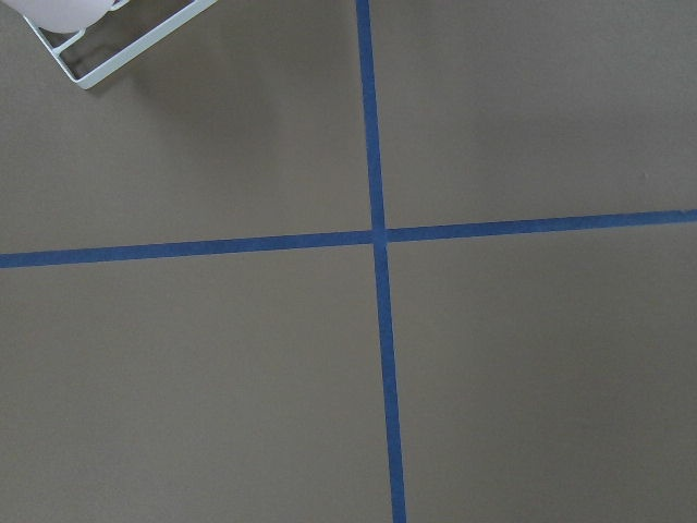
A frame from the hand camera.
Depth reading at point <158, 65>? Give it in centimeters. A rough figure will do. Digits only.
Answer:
36
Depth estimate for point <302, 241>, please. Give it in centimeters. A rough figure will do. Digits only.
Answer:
36
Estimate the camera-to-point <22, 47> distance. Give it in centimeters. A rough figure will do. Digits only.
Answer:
36
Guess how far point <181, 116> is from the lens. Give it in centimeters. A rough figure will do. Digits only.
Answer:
36
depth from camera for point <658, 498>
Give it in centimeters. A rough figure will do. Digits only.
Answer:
38
